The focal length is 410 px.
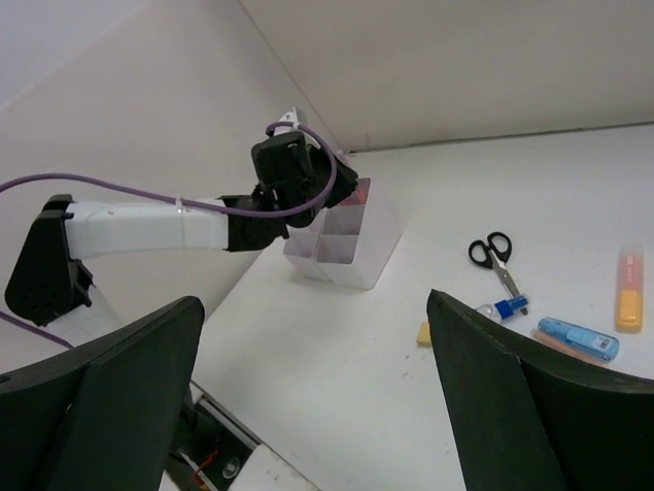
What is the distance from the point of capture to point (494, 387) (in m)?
0.089

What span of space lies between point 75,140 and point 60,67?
0.432 feet

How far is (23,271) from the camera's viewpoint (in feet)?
1.410

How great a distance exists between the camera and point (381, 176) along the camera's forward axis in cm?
95.9

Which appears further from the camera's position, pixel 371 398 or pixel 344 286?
pixel 344 286

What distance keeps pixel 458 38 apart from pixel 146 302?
2.657ft

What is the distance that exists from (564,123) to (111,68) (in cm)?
87.0

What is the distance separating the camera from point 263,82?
3.364 ft

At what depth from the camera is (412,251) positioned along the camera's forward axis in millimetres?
724

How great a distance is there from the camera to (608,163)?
0.620 m

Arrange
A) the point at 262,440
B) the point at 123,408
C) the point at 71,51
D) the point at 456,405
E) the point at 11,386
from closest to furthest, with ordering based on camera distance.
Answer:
1. the point at 11,386
2. the point at 123,408
3. the point at 456,405
4. the point at 262,440
5. the point at 71,51

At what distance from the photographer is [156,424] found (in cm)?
10.8

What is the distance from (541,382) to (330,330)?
25.35 inches

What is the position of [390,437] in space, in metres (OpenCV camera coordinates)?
(0.081, 0.243, 0.509)

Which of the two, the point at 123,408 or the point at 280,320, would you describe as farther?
the point at 280,320

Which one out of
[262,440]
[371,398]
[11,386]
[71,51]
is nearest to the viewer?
[11,386]

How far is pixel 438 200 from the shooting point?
78.3 cm

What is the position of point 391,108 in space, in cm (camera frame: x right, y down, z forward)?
(15.3, -32.2, 95.9)

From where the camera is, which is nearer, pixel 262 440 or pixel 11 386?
pixel 11 386

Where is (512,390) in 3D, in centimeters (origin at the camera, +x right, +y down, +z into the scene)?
(3.7, 2.9, 8.0)

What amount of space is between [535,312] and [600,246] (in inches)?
5.03

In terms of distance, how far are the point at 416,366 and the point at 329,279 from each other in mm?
272

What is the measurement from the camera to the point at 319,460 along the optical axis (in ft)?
1.776
